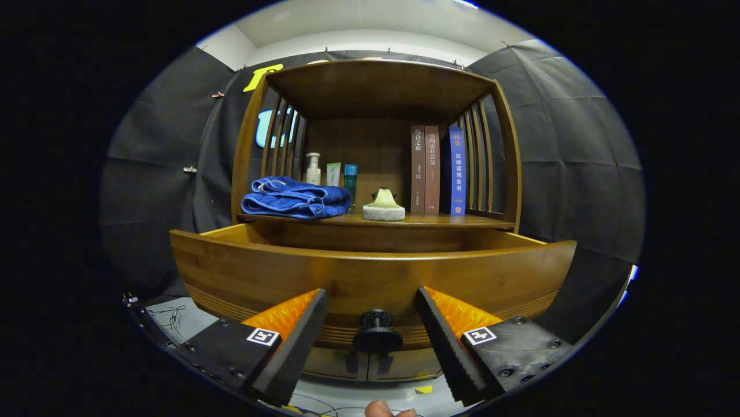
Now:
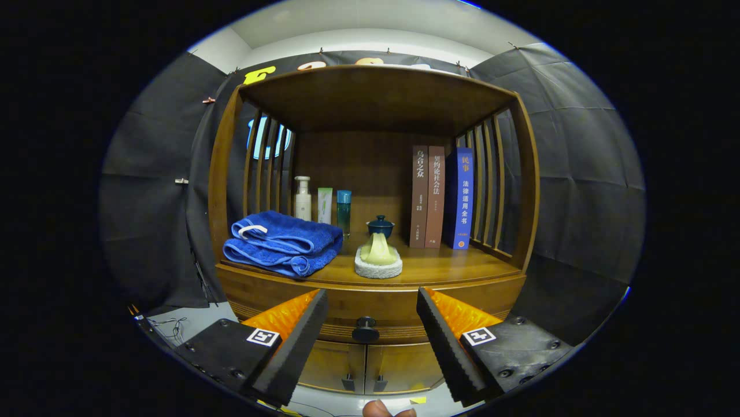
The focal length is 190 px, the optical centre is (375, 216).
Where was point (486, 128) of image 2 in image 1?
[474, 112]
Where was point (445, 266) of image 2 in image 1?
[445, 221]
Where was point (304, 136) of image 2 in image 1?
[314, 123]
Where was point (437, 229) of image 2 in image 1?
[435, 195]
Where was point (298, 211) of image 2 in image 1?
[309, 182]
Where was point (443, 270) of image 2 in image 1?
[443, 222]
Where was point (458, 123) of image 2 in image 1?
[450, 109]
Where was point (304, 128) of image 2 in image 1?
[315, 115]
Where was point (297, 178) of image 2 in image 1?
[308, 155]
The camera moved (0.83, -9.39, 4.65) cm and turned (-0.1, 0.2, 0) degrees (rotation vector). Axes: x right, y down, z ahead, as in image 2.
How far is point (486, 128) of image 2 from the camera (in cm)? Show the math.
In image 1: (474, 112)
Lens distortion: too large to triangulate
Depth by eye ≈ 35.2 cm
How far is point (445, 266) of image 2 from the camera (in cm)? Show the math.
In image 1: (445, 221)
Lens distortion: too large to triangulate
Depth by eye ≈ 30.1 cm
